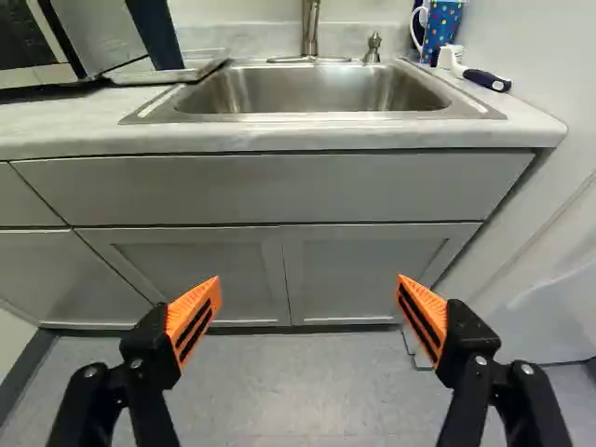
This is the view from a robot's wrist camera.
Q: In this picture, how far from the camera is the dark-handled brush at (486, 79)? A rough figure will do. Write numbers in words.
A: forty-seven centimetres
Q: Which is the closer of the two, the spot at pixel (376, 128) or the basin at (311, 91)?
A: the spot at pixel (376, 128)
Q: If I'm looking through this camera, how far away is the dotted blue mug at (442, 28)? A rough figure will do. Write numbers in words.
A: fifty-nine centimetres
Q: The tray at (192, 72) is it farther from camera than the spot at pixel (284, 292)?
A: no
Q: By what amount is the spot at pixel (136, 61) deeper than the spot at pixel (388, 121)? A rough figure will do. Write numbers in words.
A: twenty centimetres
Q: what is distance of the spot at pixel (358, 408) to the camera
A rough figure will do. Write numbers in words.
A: seventy-seven centimetres
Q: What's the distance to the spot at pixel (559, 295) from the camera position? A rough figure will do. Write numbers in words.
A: forty-two centimetres
